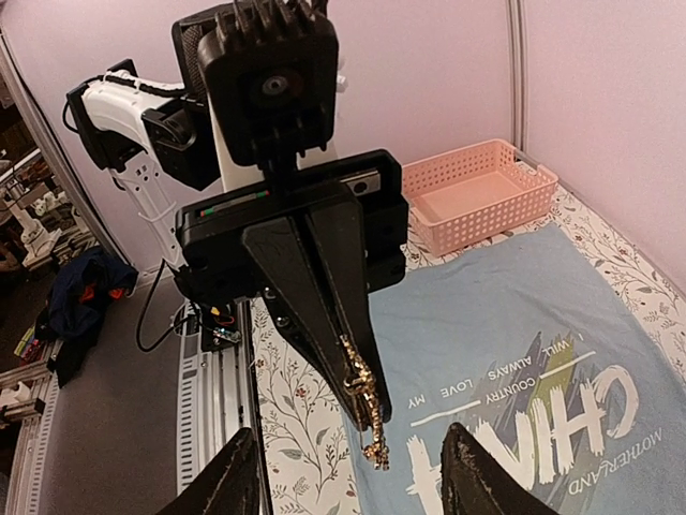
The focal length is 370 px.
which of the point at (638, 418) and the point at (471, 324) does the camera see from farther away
the point at (471, 324)
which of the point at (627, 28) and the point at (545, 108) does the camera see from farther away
the point at (545, 108)
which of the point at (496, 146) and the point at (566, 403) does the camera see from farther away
the point at (496, 146)
